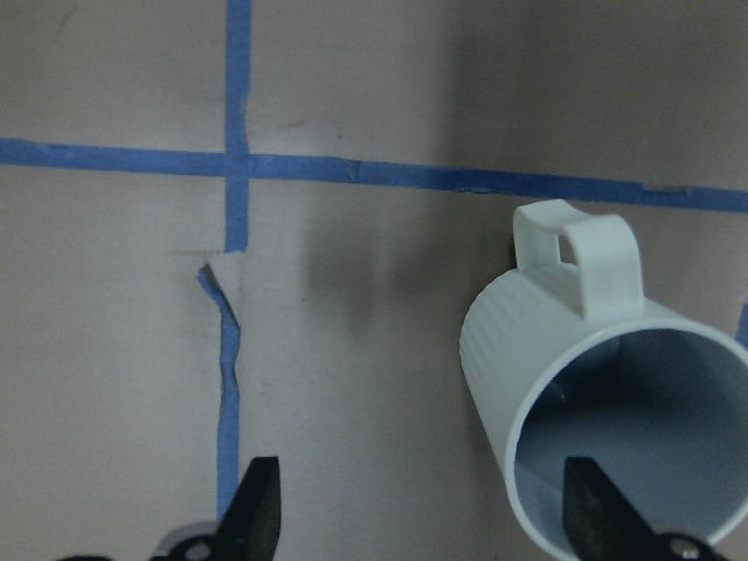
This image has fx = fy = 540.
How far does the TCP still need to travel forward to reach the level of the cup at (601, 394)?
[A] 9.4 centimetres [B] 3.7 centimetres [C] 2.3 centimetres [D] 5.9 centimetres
A
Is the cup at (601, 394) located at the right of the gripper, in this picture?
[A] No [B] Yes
B
